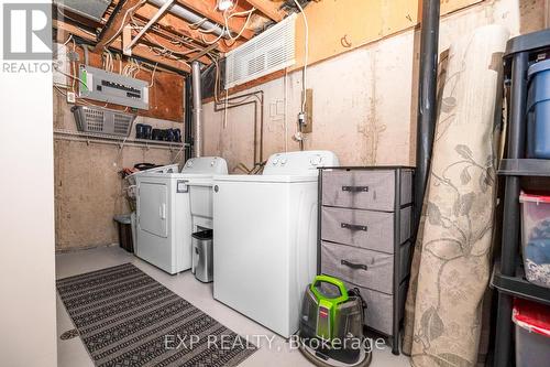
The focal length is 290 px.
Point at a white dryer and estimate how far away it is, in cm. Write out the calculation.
Position in the image: (268, 237)
Edges: (253, 319), (282, 153)
Size in the image = √((282 - 253)² + (319 - 153)²) = 169 px
Actual size ≈ 97.1 cm
Depth = focal length × actual size / size in the image = 290 × 97.1 / 169 = 166.6 cm
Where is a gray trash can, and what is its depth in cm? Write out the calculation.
Position in the image: (202, 256)
Edges: (202, 230), (204, 282)
Size in the image = √((204 - 202)² + (282 - 230)²) = 52 px
Actual size ≈ 39.5 cm
Depth = focal length × actual size / size in the image = 290 × 39.5 / 52 = 220.3 cm
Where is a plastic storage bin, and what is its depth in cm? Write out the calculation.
Position in the image: (125, 231)
Edges: (122, 215), (128, 251)
Size in the image = √((128 - 122)² + (251 - 215)²) = 36 px
Actual size ≈ 37.3 cm
Depth = focal length × actual size / size in the image = 290 × 37.3 / 36 = 300.5 cm
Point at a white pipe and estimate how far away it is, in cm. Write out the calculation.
Position in the image: (197, 108)
Edges: (195, 61), (198, 155)
Size in the image = √((198 - 195)² + (155 - 61)²) = 94 px
Actual size ≈ 106.1 cm
Depth = focal length × actual size / size in the image = 290 × 106.1 / 94 = 327.3 cm
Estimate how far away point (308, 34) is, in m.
2.31
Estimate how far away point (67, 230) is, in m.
2.85
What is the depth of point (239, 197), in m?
1.78
